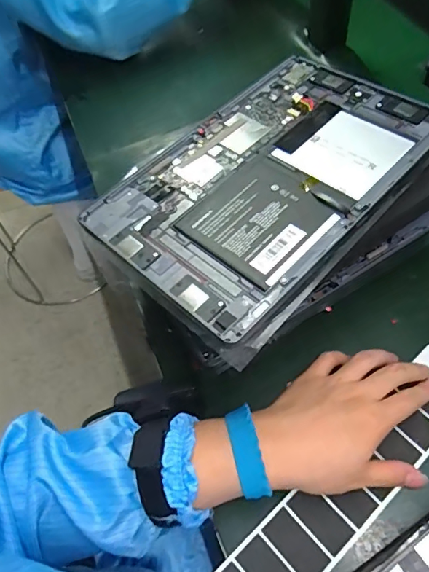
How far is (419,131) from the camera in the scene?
0.353 m

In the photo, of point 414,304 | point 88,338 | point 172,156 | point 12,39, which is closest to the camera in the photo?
point 172,156

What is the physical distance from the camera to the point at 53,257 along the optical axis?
1.409 metres

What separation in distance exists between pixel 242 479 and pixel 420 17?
3.025ft

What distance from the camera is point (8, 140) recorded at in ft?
2.944

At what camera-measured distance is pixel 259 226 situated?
0.324m

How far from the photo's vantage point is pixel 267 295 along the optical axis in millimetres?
293

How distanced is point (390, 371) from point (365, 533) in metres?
0.121

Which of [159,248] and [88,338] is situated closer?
[159,248]

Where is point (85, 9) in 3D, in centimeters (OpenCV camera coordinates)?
(-16.8, -36.2, 61.7)

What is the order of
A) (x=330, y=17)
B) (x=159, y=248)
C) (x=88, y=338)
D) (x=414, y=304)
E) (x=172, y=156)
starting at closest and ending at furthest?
(x=159, y=248)
(x=172, y=156)
(x=414, y=304)
(x=330, y=17)
(x=88, y=338)

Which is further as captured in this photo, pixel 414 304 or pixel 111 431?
pixel 414 304

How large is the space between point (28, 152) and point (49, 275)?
0.546 meters

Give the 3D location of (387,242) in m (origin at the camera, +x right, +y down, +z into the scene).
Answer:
(0.153, -0.039, 0.403)

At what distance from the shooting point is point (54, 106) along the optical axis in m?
0.906

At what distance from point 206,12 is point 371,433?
2.157 ft

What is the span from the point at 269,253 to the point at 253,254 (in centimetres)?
1.1

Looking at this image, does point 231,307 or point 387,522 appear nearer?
point 231,307

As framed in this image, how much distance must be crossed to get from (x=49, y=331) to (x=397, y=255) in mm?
1141

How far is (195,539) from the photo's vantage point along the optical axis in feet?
1.541

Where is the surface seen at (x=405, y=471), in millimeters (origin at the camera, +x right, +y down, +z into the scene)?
(146, 141, 345)

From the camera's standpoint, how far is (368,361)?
1.210 ft

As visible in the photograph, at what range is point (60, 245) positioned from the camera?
4.629ft
